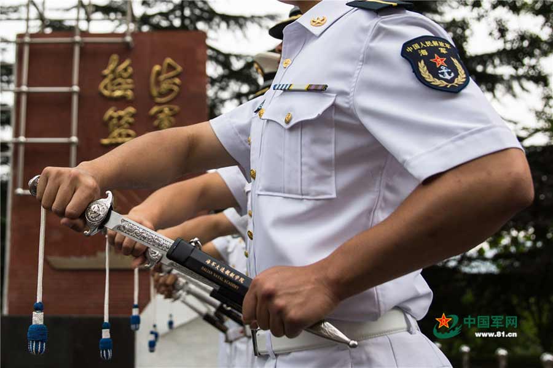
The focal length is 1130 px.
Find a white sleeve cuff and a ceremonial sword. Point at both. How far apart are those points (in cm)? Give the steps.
White sleeve cuff: pixel (461, 150), depth: about 145.8 cm
Ceremonial sword: pixel (186, 259), depth: about 167.4 cm
Offset in the image plane: about 40.5 cm
Depth offset = 167.4 - 145.8 = 21.6 cm
Total distance = sqrt(offset in the image plane^2 + depth offset^2) = sqrt(40.5^2 + 21.6^2) = 45.9 cm
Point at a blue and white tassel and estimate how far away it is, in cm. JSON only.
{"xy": [38, 313], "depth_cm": 177.2}
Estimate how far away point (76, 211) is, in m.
1.657
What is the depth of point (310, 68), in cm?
168.2
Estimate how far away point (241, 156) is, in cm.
200.0
